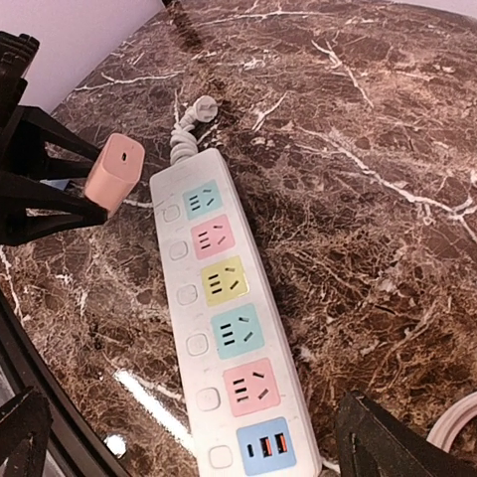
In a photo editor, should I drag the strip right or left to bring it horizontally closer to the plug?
left
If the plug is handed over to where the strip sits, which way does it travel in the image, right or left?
right
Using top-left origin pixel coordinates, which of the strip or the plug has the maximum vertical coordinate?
the strip
